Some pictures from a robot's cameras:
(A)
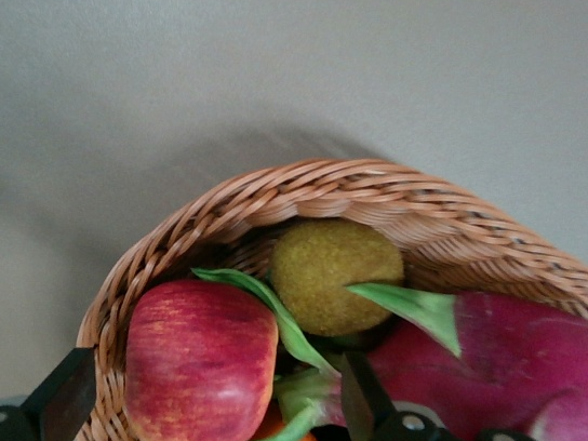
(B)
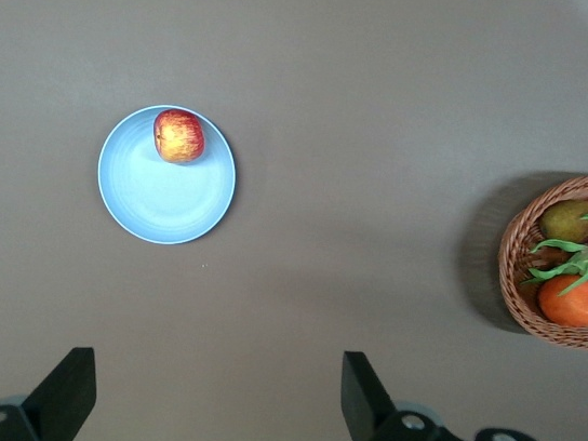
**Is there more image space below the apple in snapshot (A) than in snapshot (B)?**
no

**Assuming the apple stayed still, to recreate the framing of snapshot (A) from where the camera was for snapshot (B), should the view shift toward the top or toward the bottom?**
toward the top

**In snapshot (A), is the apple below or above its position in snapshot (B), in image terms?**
below

